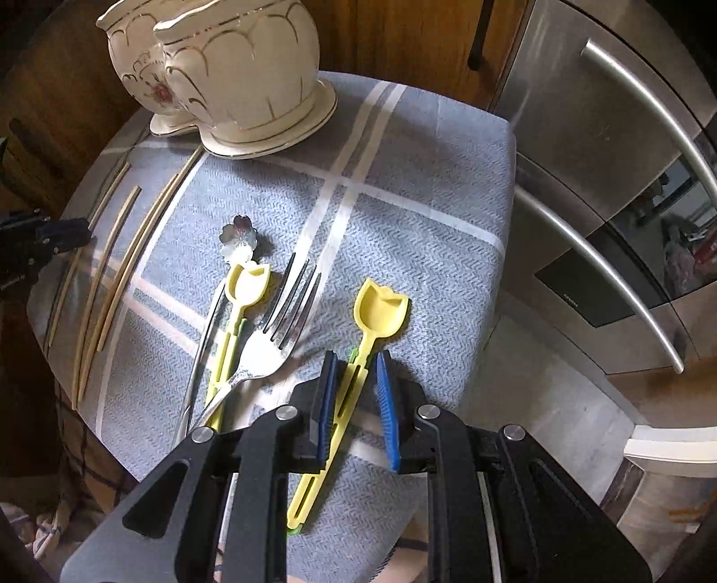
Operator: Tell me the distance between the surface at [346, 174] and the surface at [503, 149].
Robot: 12.4 cm.
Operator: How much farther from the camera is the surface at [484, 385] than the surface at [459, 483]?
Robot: 54.2 cm.
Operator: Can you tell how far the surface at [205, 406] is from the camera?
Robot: 12.2 cm.
